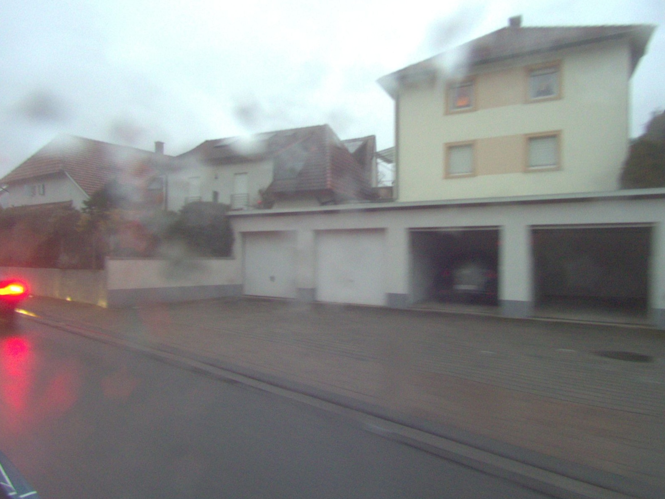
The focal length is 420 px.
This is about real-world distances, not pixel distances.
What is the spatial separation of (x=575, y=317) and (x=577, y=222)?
7.39 ft

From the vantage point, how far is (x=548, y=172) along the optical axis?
1729cm

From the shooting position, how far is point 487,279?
11291mm

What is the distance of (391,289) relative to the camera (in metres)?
11.2

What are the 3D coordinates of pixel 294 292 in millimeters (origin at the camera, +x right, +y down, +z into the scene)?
(-1195, 1305, 13074)

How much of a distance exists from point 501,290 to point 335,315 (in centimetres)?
403

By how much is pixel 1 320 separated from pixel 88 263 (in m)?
5.29

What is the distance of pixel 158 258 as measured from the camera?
40.6 feet

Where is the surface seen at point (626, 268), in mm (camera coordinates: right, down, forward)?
(9453, 581, 13674)

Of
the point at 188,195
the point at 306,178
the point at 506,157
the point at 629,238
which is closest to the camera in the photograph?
the point at 629,238

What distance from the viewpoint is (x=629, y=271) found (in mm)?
13642

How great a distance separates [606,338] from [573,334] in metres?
0.52

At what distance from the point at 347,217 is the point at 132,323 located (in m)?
6.65

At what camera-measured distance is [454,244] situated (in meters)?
15.5

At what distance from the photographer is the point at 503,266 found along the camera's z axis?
1014 cm

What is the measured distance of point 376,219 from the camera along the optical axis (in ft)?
37.5

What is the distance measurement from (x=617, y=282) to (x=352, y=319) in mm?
9653

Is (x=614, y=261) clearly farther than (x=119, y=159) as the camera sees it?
No

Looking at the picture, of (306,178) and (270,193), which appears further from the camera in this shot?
(306,178)

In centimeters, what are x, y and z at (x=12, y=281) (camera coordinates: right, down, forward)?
(-611, 59, 792)

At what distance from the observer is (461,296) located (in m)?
11.5

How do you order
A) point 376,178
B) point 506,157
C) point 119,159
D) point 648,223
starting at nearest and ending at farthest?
point 648,223 → point 506,157 → point 119,159 → point 376,178

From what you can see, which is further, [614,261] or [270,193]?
[270,193]
